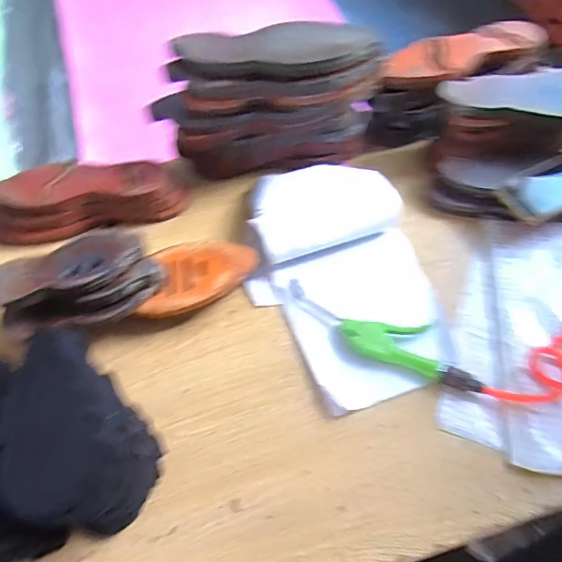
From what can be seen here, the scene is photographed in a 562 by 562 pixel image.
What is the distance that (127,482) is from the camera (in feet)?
1.392

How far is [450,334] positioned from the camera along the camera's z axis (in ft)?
1.916

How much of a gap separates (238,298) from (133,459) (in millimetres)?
279

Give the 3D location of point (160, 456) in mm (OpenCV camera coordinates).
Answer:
(-135, 196, 515)

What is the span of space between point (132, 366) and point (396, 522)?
357 mm

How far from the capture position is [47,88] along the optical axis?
2.384 metres

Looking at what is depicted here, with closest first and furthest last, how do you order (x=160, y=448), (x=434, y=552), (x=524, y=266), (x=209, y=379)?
1. (x=434, y=552)
2. (x=160, y=448)
3. (x=209, y=379)
4. (x=524, y=266)

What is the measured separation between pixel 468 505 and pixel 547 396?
0.502ft

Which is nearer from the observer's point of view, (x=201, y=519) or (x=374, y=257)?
(x=201, y=519)

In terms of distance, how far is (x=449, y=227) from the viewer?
27.16 inches

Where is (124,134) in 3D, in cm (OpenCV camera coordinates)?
(-66.6, -62.3, 196.1)

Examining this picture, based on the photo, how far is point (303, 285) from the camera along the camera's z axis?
0.636m

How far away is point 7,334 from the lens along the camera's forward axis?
581mm

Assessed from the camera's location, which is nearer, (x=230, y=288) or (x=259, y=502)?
(x=259, y=502)

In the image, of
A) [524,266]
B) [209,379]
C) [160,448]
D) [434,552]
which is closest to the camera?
[434,552]

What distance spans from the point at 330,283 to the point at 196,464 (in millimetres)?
284

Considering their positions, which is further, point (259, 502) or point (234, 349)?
point (234, 349)

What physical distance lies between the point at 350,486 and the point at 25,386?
1.120 feet

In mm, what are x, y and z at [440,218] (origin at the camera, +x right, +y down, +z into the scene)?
(247, -97, 715)

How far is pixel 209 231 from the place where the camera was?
0.737 m

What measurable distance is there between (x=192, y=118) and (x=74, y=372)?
431mm

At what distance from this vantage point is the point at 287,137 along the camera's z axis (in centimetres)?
72.1

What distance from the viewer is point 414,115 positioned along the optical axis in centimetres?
75.8
